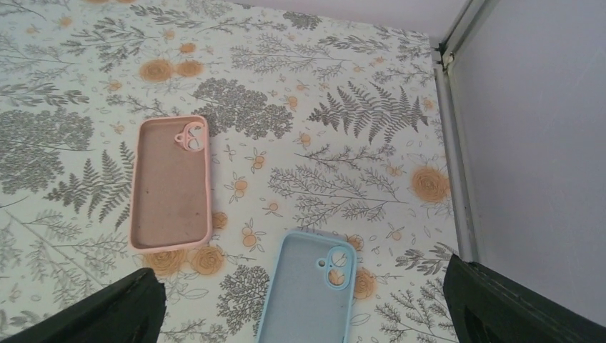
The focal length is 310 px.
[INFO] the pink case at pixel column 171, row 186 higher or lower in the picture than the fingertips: higher
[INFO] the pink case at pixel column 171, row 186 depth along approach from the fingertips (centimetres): 20.8
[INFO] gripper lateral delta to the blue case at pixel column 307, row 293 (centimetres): left by 0.3
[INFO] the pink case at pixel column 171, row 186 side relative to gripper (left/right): left
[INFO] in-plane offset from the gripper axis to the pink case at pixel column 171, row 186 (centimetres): left by 14.6; down by 7.7
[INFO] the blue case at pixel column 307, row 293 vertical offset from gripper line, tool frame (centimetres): down by 15.0
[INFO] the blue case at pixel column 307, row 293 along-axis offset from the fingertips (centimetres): 13.8
